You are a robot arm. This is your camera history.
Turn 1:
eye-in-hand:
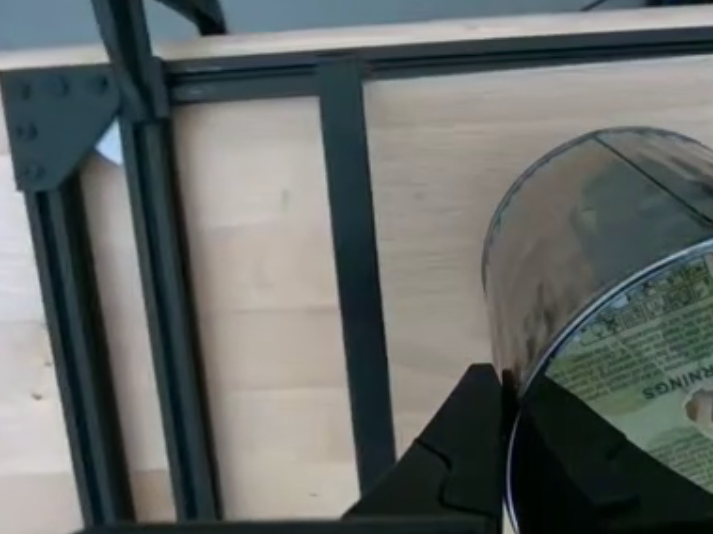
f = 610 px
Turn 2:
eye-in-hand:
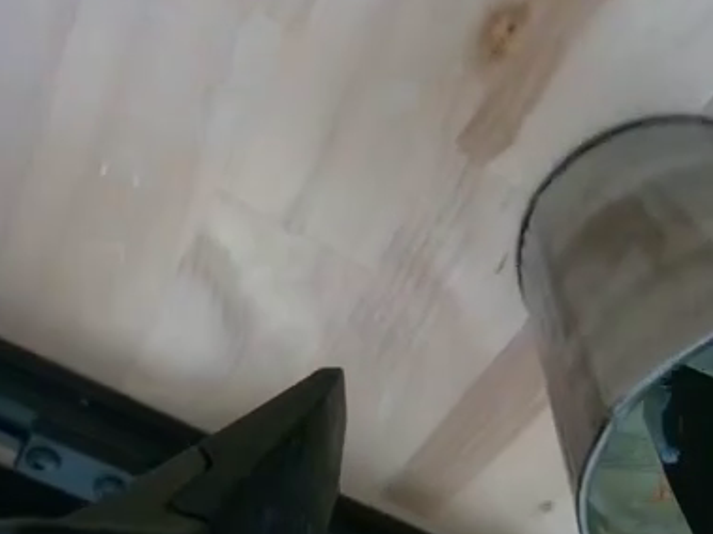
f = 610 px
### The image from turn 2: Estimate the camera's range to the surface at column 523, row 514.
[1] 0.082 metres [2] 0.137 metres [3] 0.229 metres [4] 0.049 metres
[3]

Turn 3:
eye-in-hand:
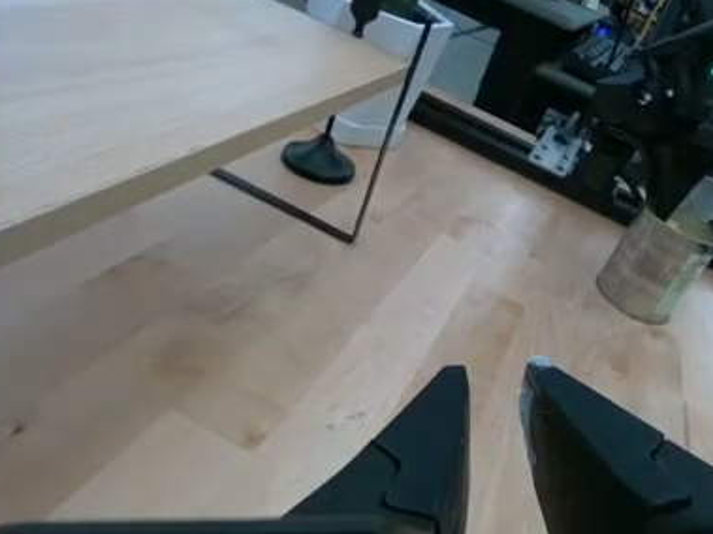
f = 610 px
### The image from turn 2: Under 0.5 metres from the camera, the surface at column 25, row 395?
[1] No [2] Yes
[2]

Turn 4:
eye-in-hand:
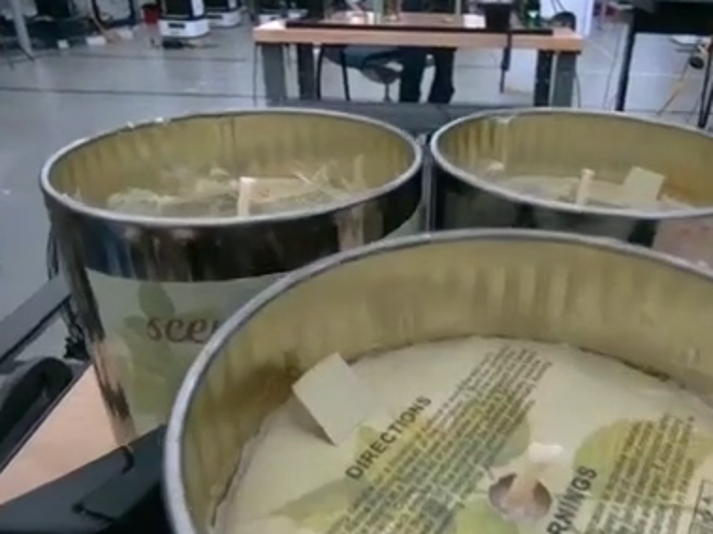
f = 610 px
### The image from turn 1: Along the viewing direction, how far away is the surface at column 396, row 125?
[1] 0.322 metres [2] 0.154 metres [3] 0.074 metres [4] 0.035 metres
[1]

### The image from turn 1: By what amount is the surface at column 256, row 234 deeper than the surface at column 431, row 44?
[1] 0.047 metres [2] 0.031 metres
[1]

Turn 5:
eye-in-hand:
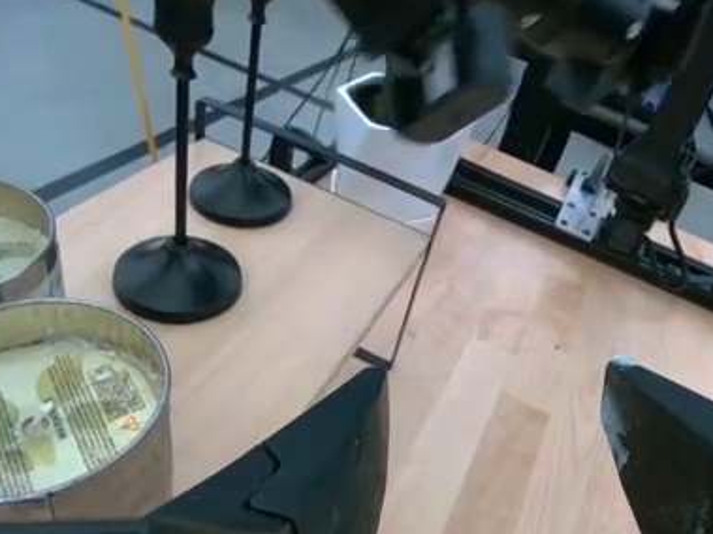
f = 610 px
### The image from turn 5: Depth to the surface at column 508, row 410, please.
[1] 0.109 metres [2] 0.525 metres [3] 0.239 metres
[2]

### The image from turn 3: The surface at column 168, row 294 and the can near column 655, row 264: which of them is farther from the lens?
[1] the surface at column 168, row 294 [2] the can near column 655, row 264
[2]

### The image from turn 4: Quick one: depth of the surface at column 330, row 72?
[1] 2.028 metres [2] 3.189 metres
[2]

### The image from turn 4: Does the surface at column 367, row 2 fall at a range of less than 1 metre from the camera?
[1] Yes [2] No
[2]

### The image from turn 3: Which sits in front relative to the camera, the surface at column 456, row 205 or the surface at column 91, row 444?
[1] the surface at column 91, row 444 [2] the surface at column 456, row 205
[1]

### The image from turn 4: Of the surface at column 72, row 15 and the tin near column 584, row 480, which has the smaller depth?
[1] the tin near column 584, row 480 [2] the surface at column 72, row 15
[1]

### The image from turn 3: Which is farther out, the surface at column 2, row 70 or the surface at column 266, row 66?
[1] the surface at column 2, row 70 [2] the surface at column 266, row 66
[2]

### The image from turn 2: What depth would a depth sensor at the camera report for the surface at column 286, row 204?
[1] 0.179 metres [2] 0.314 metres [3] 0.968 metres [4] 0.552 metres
[1]

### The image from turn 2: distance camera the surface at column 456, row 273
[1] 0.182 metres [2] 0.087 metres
[1]

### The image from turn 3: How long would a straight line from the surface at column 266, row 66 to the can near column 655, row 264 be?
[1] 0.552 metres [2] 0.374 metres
[2]

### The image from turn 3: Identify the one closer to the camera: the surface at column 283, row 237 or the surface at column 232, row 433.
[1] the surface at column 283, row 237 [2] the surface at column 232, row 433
[2]

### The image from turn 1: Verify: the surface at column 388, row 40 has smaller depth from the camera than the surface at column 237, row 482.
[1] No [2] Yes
[2]

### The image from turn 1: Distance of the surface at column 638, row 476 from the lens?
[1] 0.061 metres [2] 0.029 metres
[1]

